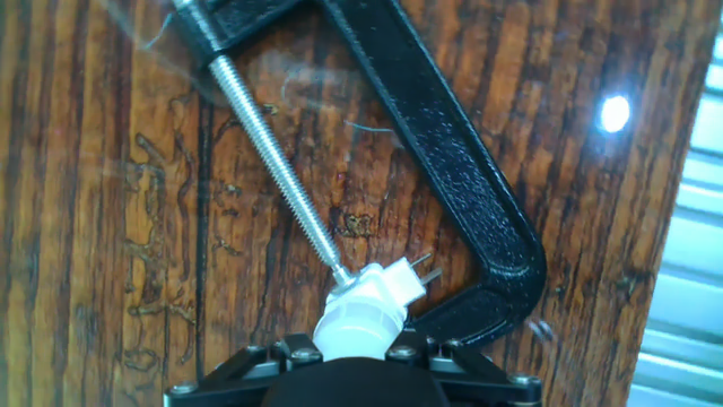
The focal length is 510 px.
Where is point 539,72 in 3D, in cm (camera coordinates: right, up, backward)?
(11.5, 8.3, -33.8)

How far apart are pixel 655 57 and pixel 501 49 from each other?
3.85 inches

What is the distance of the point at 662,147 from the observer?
1.099 ft

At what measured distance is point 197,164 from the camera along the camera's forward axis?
1.209ft

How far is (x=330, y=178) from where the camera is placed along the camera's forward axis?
1.180ft

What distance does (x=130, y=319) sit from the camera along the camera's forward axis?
1.270 feet

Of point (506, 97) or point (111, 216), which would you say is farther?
point (111, 216)

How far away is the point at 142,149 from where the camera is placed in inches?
14.64

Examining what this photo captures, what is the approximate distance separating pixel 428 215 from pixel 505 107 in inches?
3.49

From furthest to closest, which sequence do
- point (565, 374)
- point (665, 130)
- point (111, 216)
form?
point (111, 216), point (565, 374), point (665, 130)

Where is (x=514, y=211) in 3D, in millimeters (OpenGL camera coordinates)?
(98, -9, -334)

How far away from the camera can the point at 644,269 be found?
1.128ft

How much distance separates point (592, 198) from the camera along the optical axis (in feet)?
1.122

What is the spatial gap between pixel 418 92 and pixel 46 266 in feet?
1.007

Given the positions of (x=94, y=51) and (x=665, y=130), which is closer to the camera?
(x=665, y=130)

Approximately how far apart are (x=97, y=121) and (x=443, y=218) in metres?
0.259

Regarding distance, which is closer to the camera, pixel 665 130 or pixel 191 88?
pixel 665 130

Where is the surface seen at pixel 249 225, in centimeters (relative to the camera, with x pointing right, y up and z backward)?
(-8.4, -1.9, -36.9)

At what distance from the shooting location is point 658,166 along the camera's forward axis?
0.336m

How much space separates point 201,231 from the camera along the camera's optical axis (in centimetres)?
37.3

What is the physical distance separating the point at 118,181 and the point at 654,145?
373mm

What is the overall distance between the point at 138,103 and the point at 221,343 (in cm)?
18.5

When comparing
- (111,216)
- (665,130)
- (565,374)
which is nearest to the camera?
(665,130)
